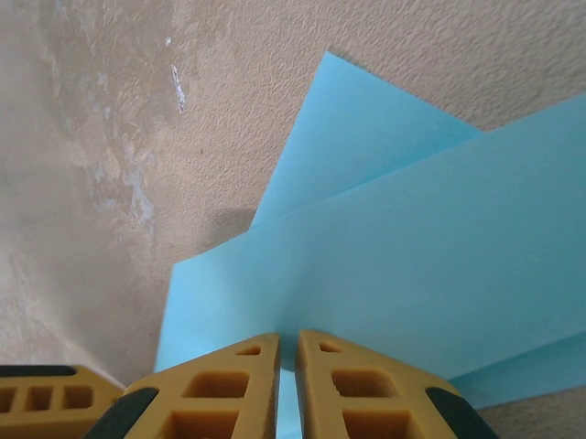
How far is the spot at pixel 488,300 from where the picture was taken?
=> around 6.1 cm
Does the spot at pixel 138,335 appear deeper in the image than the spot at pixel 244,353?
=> yes
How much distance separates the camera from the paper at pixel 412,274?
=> around 6.8 cm
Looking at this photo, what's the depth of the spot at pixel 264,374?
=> around 6.9 cm
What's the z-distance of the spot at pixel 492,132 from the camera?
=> around 5.6 cm
